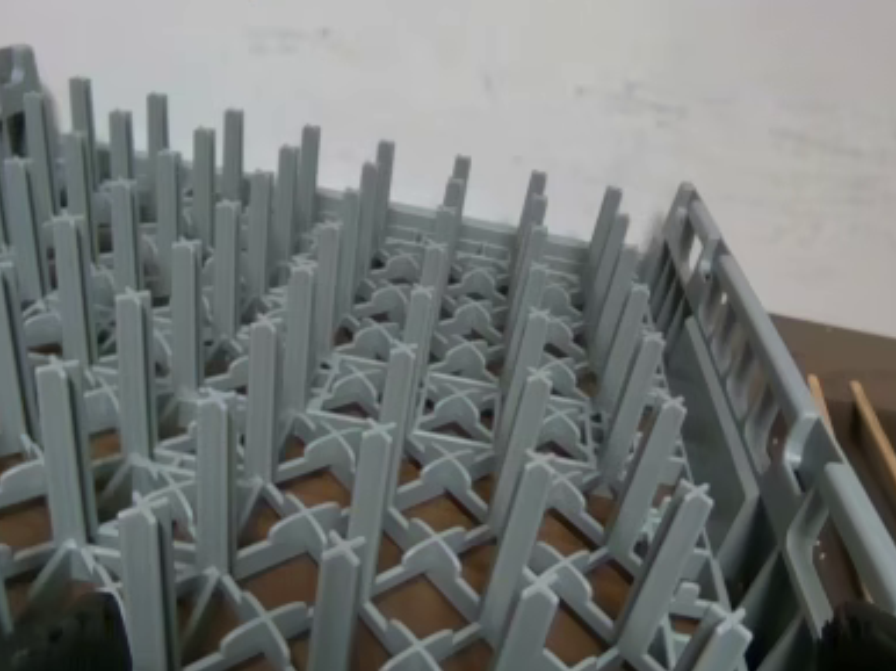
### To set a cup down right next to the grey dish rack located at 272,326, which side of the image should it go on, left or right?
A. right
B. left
B. left

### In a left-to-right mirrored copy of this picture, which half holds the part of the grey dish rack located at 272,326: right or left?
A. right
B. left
A. right

